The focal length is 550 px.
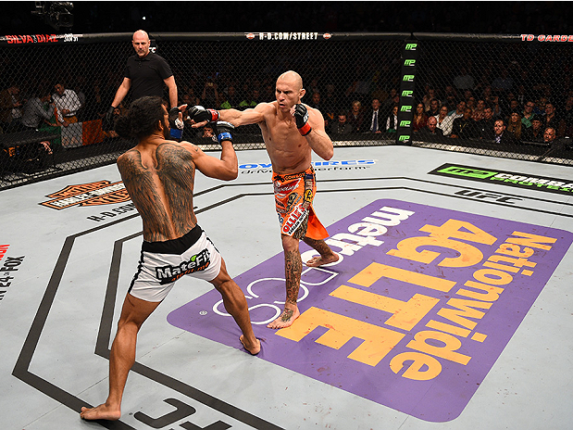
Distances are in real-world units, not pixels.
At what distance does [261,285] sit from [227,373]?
97 cm

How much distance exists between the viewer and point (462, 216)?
4.87m

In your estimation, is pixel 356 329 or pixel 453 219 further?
pixel 453 219

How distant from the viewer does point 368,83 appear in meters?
8.48

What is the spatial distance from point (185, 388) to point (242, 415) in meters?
0.34

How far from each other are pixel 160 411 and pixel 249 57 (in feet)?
25.5

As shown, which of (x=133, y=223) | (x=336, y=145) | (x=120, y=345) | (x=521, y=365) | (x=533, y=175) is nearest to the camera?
(x=120, y=345)

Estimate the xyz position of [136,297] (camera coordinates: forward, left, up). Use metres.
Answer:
(2.35, 0.64, -0.35)

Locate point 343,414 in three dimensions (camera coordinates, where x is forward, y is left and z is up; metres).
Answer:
(2.46, -0.25, -0.88)

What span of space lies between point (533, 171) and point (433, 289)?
11.0 feet

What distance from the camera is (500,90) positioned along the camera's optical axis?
8184 millimetres

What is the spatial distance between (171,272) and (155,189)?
363mm

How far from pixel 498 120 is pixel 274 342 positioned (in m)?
5.39

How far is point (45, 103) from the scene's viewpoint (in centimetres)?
684

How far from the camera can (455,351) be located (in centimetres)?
293

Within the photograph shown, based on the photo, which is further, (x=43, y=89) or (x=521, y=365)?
(x=43, y=89)

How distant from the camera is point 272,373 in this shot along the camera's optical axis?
274cm

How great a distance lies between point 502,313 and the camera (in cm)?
331

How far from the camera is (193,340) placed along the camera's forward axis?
3.01 m

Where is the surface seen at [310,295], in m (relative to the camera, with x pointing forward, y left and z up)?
(3.55, -0.15, -0.51)

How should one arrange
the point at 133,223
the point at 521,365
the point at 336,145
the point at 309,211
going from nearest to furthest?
the point at 521,365 → the point at 309,211 → the point at 133,223 → the point at 336,145

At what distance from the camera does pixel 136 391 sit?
2583 millimetres

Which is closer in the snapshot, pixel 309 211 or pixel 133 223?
pixel 309 211
